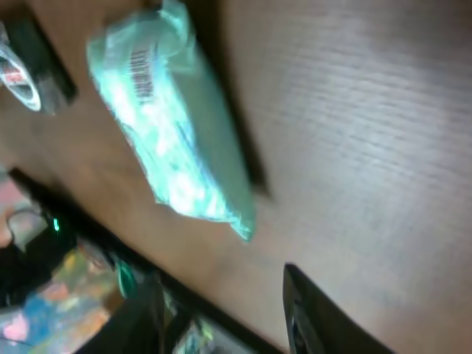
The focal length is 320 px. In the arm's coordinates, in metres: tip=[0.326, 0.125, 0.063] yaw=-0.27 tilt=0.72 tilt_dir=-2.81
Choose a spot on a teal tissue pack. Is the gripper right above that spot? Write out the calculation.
Teal tissue pack: pixel (172, 117)
Where the gripper would land: (320, 151)
Offset right in the image ≈ -0.058 m
Offset up in the image ≈ 0.009 m
Image right, in the arm's axes = (cos(yaw), sin(yaw)) = (cos(-0.27), sin(-0.27)) = (0.964, -0.267)
Image up, in the arm's axes = (-sin(yaw), cos(yaw)) = (0.267, 0.964)
Move = offset right × image right + offset up × image up = -0.058 × (0.964, -0.267) + 0.009 × (0.267, 0.964) = (-0.054, 0.024) m
New position = tip + move = (0.326, 0.125) + (-0.054, 0.024) = (0.272, 0.149) m
Length of the move = √((-0.054)² + 0.024²) = 0.059 m
Lined up (within 0.02 m)? 0.059 ≥ 0.02, so no
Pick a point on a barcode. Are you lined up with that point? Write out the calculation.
Barcode: pixel (140, 68)
Where the gripper would land: (320, 151)
Offset right in the image ≈ -0.075 m
Offset up in the image ≈ 0.027 m
Image right, in the arm's axes = (cos(yaw), sin(yaw)) = (cos(-0.27), sin(-0.27)) = (0.964, -0.267)
Image up, in the arm's axes = (-sin(yaw), cos(yaw)) = (0.267, 0.964)
Move = offset right × image right + offset up × image up = -0.075 × (0.964, -0.267) + 0.027 × (0.267, 0.964) = (-0.065, 0.046) m
New position = tip + move = (0.326, 0.125) + (-0.065, 0.046) = (0.261, 0.171) m
Length of the move = √((-0.065)² + 0.046²) = 0.080 m
Lined up (within 0.02 m)? 0.080 ≥ 0.02, so no
